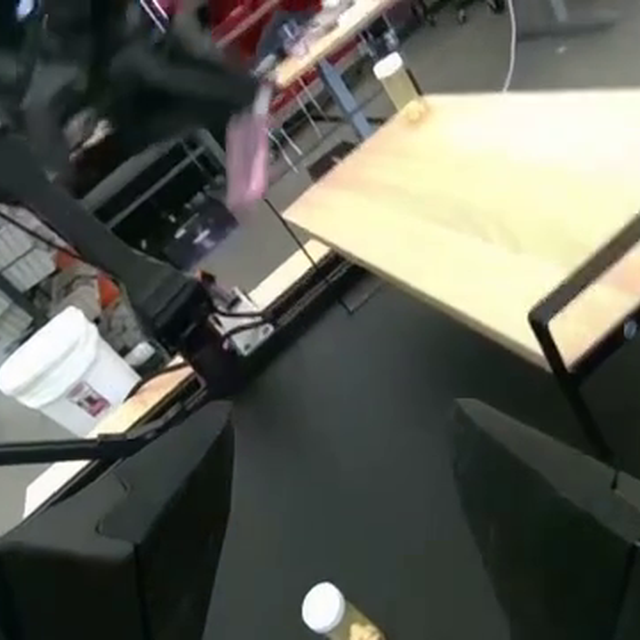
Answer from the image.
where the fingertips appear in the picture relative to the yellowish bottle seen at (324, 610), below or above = above
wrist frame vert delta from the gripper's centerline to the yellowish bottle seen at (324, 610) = down by 22.1 cm
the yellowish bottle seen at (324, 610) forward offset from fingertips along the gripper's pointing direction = 16.1 cm
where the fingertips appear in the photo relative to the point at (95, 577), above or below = above
